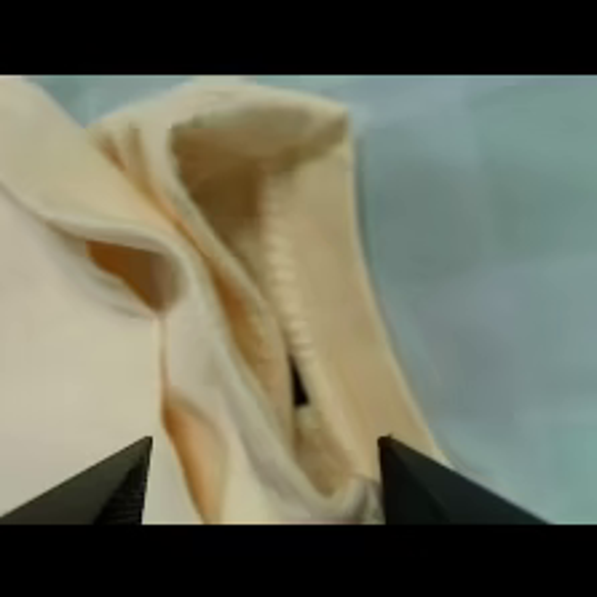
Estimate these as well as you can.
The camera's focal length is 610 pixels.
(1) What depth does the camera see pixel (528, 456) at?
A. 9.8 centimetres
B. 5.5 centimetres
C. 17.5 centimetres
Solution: C
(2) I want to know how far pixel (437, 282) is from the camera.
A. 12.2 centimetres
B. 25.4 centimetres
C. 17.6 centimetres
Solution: C
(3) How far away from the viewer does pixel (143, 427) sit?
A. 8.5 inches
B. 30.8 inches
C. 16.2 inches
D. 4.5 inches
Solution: A
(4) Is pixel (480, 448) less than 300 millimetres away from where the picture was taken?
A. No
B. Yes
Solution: B
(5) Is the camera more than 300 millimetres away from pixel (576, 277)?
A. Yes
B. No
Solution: B
